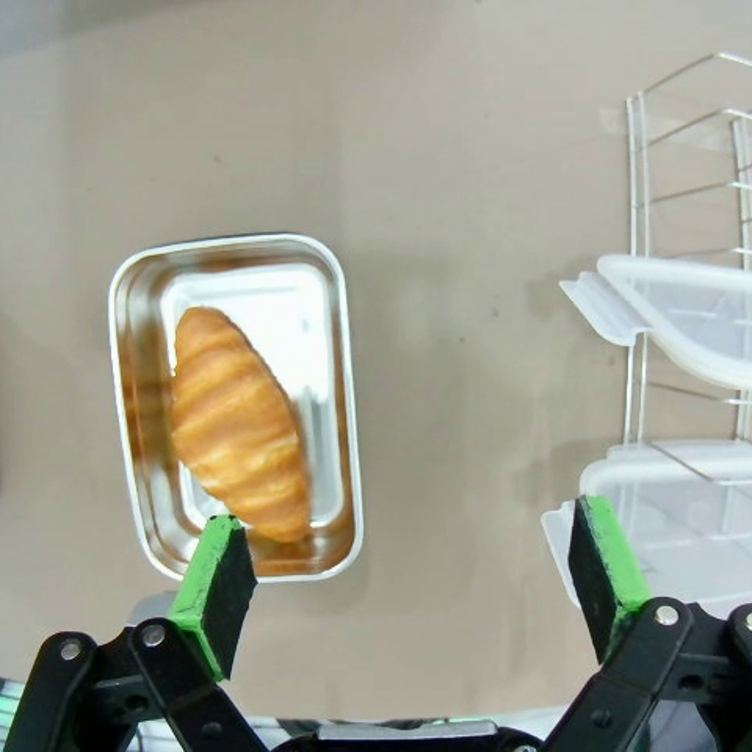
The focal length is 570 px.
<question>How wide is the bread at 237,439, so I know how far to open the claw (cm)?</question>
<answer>6.8 centimetres</answer>
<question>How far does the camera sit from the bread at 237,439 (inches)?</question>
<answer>11.6 inches</answer>
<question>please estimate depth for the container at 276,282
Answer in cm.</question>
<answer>32.7 centimetres</answer>
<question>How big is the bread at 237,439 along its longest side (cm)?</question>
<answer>13.6 centimetres</answer>
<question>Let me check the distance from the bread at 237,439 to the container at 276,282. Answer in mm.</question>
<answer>96 millimetres</answer>
